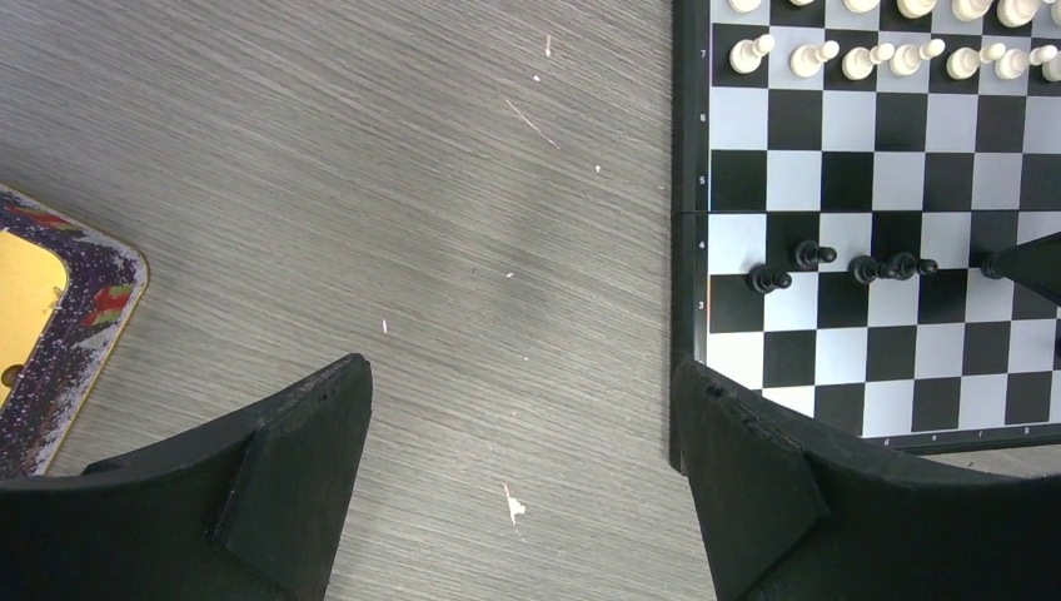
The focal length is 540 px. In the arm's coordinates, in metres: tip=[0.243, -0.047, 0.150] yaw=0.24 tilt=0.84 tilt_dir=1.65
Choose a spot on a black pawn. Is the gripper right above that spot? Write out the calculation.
Black pawn: pixel (767, 278)
Spot straight below the gripper: (479, 325)
Offset right in the image ≈ 0.148 m
Offset up in the image ≈ 0.025 m
Image right, in the arm's axes = (cos(yaw), sin(yaw)) = (cos(0.24), sin(0.24)) = (0.971, 0.238)
Image up, in the arm's axes = (-sin(yaw), cos(yaw)) = (-0.238, 0.971)
Move = offset right × image right + offset up × image up = 0.148 × (0.971, 0.238) + 0.025 × (-0.238, 0.971) = (0.138, 0.059) m
Target = tip + move = (0.243, -0.047) + (0.138, 0.059) = (0.381, 0.012) m
Distance to move = √(0.138² + 0.059²) = 0.150 m
Lined up (within 0.02 m)? 0.150 ≥ 0.02, so no
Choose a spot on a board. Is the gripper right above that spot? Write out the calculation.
Board: pixel (882, 165)
Spot straight below the gripper: (479, 325)
Offset right in the image ≈ 0.218 m
Offset up in the image ≈ 0.086 m
Image right, in the arm's axes = (cos(yaw), sin(yaw)) = (cos(0.24), sin(0.24)) = (0.971, 0.238)
Image up, in the arm's axes = (-sin(yaw), cos(yaw)) = (-0.238, 0.971)
Move = offset right × image right + offset up × image up = 0.218 × (0.971, 0.238) + 0.086 × (-0.238, 0.971) = (0.191, 0.135) m
Target = tip + move = (0.243, -0.047) + (0.191, 0.135) = (0.434, 0.088) m
Distance to move = √(0.191² + 0.135²) = 0.234 m
Lined up (within 0.02 m)? 0.234 ≥ 0.02, so no
